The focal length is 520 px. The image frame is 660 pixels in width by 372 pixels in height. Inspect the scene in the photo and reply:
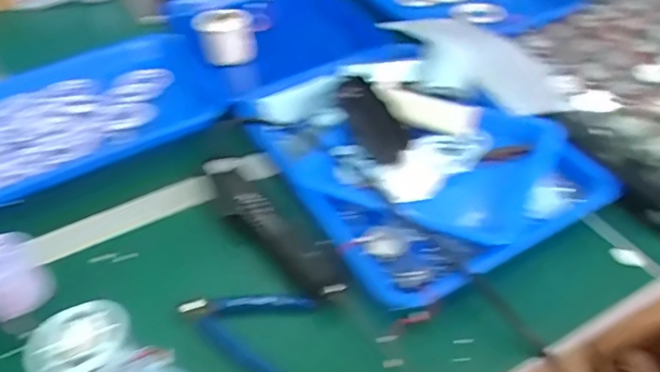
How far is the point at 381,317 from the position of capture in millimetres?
412

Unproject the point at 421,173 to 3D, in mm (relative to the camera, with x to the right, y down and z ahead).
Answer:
(92, -12, 515)

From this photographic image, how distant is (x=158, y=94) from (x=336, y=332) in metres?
0.43

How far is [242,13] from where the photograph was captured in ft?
2.31

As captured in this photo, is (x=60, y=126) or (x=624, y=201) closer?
(x=624, y=201)

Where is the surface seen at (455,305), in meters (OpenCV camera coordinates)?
(0.101, 0.096, 0.413)

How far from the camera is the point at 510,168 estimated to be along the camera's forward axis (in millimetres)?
510

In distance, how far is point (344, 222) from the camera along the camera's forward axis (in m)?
0.49

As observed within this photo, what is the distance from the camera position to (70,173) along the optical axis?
0.58 m

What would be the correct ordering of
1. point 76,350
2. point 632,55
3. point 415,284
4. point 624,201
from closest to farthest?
point 76,350
point 415,284
point 624,201
point 632,55

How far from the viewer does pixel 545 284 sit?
0.46 metres

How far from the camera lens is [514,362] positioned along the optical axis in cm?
40.9

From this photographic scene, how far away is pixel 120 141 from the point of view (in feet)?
2.00

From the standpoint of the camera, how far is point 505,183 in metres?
0.50

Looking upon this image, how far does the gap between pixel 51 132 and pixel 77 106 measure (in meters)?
0.06

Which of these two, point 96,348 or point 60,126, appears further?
point 60,126

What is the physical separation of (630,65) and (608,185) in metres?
0.22

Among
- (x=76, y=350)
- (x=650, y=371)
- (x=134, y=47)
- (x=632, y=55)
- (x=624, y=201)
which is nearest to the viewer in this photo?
(x=76, y=350)

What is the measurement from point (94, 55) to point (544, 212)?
0.66 metres

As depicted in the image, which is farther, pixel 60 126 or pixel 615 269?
pixel 60 126

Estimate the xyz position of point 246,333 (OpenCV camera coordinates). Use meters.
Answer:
(-0.069, 0.122, 0.428)

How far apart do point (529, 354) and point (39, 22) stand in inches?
31.36

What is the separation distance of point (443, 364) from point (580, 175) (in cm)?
22.5
